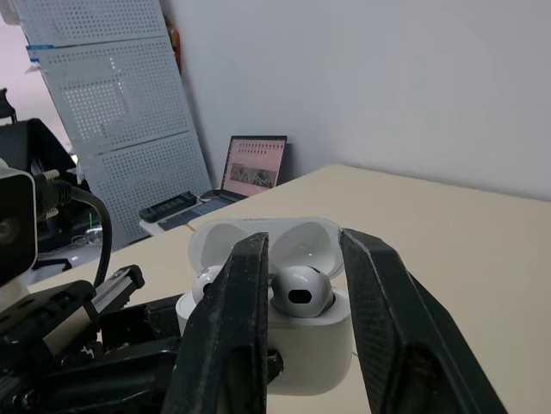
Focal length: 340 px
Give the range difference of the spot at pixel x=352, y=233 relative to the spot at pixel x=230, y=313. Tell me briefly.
Just about 28 mm.

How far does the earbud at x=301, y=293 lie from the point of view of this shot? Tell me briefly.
I'd say 104 mm.

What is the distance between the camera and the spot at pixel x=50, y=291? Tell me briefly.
135 mm from the camera.

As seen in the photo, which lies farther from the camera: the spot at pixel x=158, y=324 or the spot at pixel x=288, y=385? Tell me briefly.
That would be the spot at pixel x=158, y=324.

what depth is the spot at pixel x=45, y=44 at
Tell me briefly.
Close to 1088 mm.

